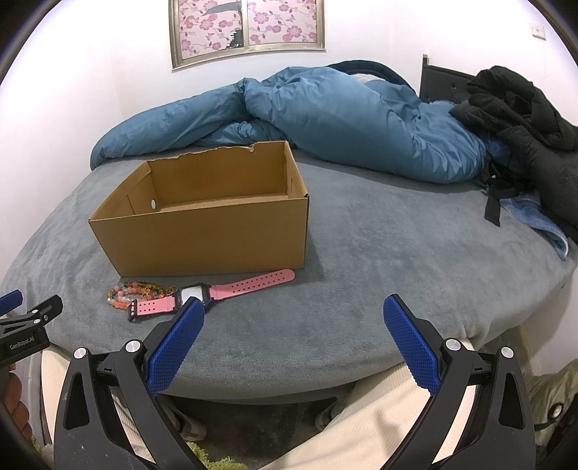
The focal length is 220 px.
Compare the depth of pixel 175,73 and pixel 259,242. Which is farther? pixel 175,73
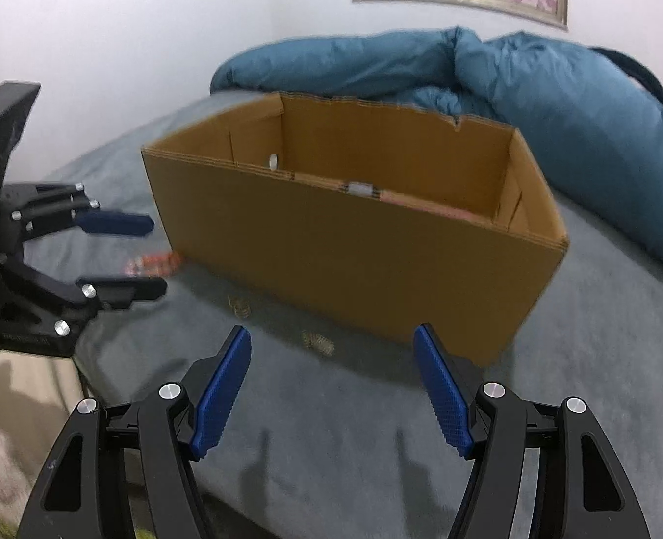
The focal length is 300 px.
Compare the depth of pixel 509,392 and pixel 268,22. Which is farther? pixel 268,22
